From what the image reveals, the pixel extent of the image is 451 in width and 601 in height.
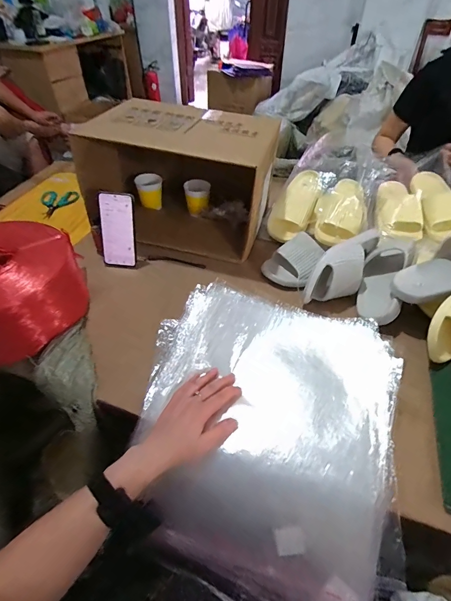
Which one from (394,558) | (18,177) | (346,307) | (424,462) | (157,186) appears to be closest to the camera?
(394,558)

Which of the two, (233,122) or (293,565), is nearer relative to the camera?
(293,565)

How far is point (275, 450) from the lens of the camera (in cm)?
47.0

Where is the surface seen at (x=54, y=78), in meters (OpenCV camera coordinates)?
(-1.151, -1.504, 2.291)

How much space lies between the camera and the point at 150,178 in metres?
0.891

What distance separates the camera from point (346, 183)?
3.051 feet

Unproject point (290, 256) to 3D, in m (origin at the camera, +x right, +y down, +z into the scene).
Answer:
(0.152, -0.102, 0.759)

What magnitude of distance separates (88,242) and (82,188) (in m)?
0.127

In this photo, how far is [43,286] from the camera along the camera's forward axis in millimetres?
543

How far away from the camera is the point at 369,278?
746mm

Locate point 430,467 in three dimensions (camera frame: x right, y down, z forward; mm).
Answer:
(309, 252, 488)

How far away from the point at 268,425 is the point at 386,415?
17.7cm

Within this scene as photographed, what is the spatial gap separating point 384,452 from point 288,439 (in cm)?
13.6

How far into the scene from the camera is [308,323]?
61.0 cm

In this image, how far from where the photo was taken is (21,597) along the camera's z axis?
13.32 inches

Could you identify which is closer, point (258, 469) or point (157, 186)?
point (258, 469)

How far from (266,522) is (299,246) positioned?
1.786ft

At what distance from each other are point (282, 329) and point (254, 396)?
0.435 feet

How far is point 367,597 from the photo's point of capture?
1.282ft

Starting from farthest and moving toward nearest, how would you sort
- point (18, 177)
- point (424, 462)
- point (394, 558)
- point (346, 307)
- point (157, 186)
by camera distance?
point (18, 177), point (157, 186), point (346, 307), point (424, 462), point (394, 558)

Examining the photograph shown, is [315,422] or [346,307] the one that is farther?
[346,307]

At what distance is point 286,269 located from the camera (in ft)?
2.481

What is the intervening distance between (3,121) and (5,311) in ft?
4.560
